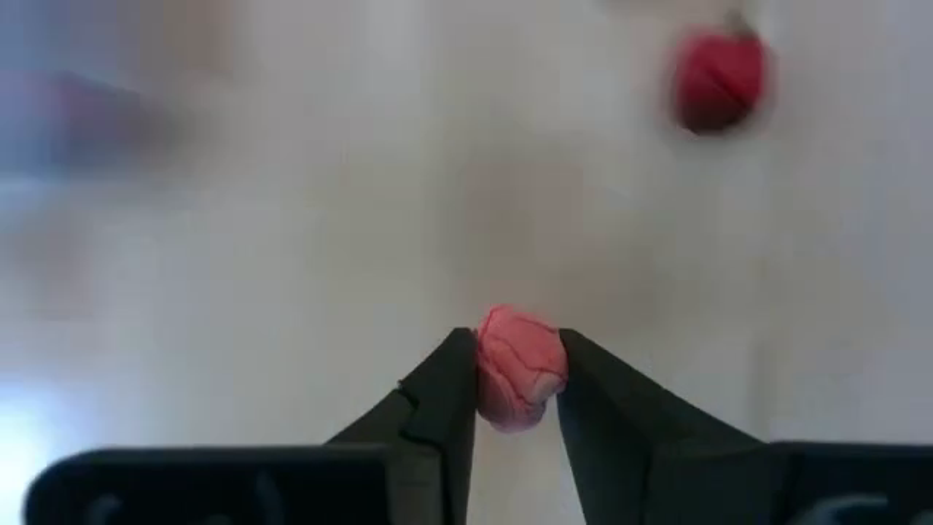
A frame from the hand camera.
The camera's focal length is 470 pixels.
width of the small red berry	1.8 cm.
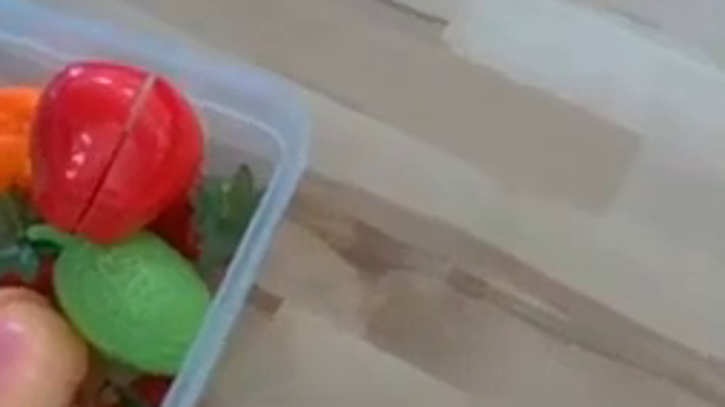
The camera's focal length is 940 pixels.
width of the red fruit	5.8 cm.
